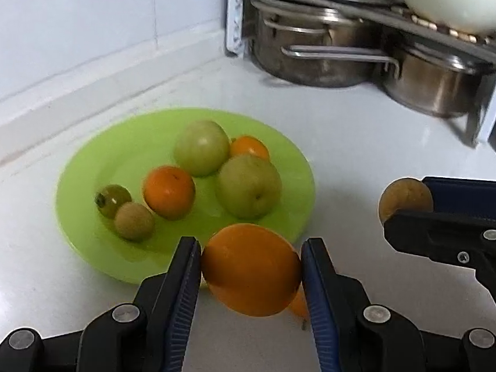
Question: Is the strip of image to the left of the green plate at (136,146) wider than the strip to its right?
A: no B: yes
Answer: A

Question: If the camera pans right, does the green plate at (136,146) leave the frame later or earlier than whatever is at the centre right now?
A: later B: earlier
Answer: B

